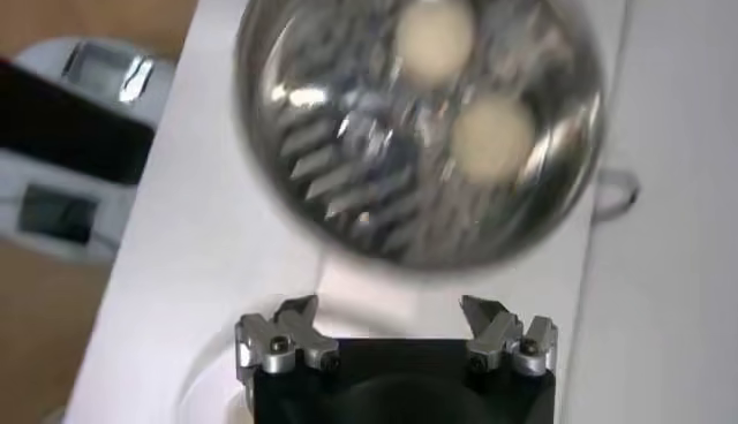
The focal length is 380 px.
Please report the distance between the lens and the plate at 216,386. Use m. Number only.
0.439
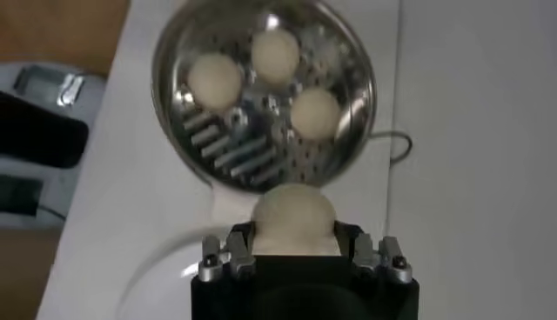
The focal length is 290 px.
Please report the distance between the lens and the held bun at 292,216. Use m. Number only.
0.228
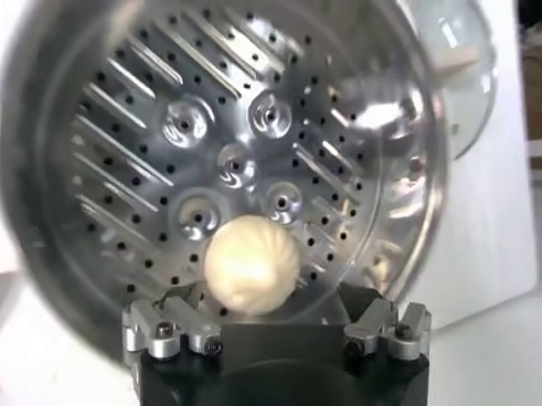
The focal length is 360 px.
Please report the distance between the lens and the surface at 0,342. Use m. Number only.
0.372
